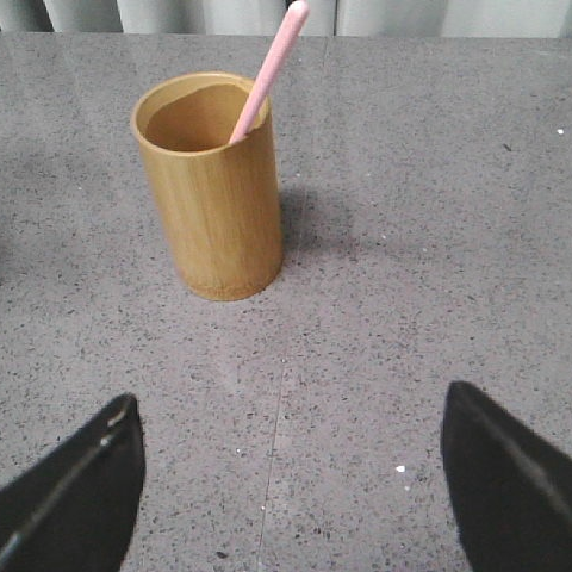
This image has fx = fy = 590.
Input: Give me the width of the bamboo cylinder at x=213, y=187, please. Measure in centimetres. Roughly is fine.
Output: 7 centimetres
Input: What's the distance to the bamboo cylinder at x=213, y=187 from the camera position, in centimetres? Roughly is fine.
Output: 32 centimetres
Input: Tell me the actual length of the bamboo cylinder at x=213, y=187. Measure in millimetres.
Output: 147 millimetres
